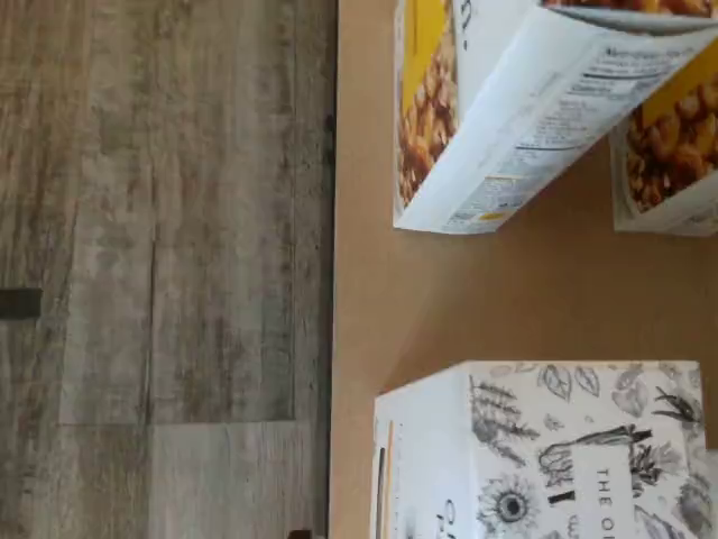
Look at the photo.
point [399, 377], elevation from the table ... 0.0 inches.
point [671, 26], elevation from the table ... 7.8 inches.
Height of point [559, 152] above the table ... 4.6 inches.
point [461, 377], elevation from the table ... 6.9 inches.
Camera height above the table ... 13.8 inches.
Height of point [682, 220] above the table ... 1.1 inches.
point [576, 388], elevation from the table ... 7.2 inches.
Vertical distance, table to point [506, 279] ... 0.0 inches.
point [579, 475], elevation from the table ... 7.3 inches.
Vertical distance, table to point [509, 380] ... 7.2 inches.
